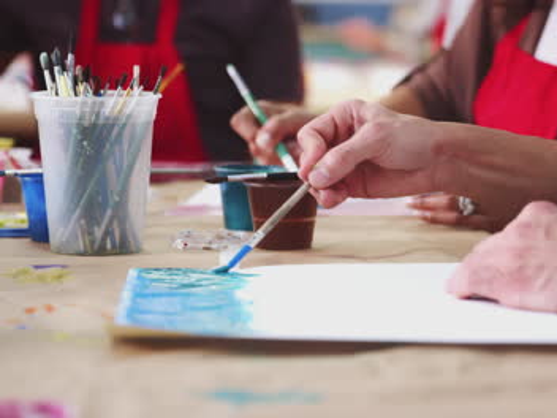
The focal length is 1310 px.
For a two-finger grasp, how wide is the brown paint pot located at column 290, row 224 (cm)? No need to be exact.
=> About 7 cm
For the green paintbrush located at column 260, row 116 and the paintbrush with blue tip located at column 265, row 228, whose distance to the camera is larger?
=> The green paintbrush
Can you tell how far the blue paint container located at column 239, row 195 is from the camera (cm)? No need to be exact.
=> About 120 cm
